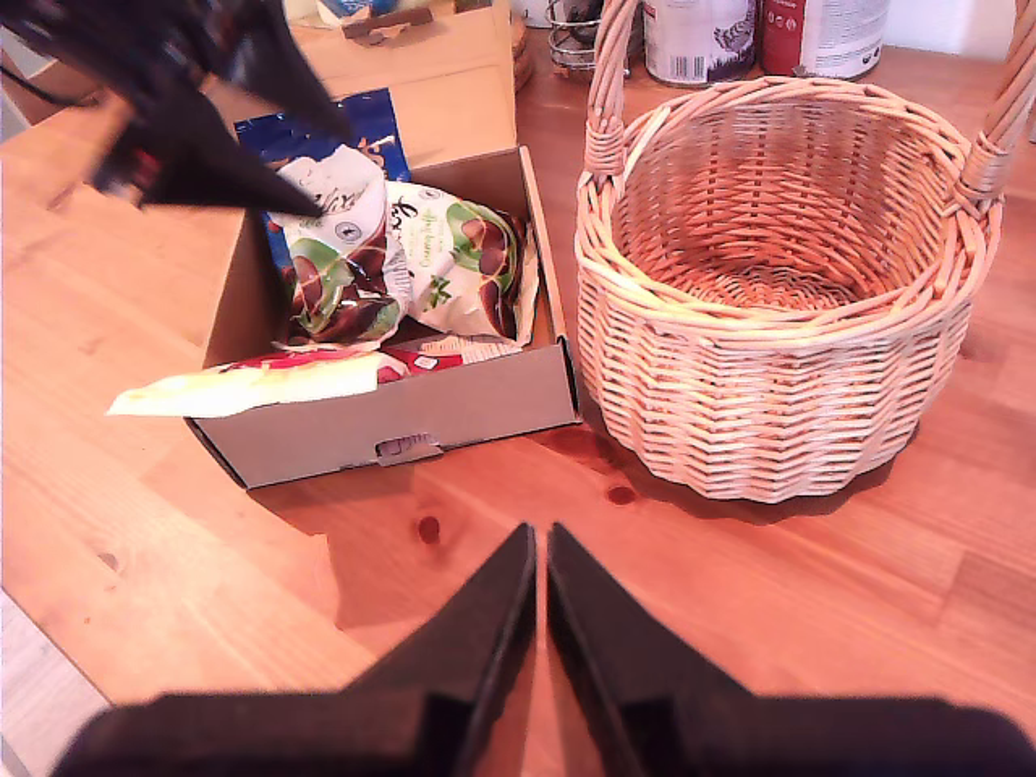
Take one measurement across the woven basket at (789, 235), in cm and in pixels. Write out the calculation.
True size ≈ 16.3 cm
Edges: (577, 250), (994, 250)
Size in the image = 994 − 577 = 417 px
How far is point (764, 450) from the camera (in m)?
0.308
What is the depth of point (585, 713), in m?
0.090
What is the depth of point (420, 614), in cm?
34.9
